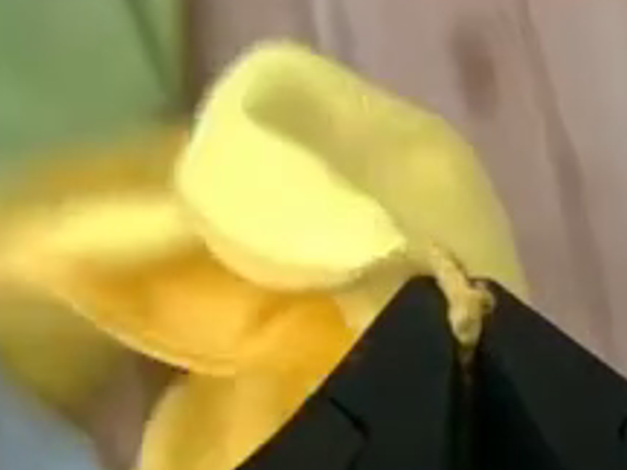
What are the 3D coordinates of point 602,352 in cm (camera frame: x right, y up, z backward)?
(11.4, -4.6, -36.7)

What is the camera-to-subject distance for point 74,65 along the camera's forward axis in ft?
1.255

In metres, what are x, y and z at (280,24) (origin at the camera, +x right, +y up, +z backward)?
(-0.014, 0.089, -0.395)

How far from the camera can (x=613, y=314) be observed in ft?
1.213

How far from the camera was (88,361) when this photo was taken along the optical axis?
1.174ft

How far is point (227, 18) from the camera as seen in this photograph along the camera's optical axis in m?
0.396

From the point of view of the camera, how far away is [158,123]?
0.377 m

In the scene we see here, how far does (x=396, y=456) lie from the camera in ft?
0.213

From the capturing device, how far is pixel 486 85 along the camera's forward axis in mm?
390

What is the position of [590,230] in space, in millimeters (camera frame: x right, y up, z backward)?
(113, 2, -377)

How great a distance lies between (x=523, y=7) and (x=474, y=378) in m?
0.338

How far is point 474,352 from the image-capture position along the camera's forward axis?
87 mm

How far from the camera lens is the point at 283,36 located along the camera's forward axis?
1.294 feet
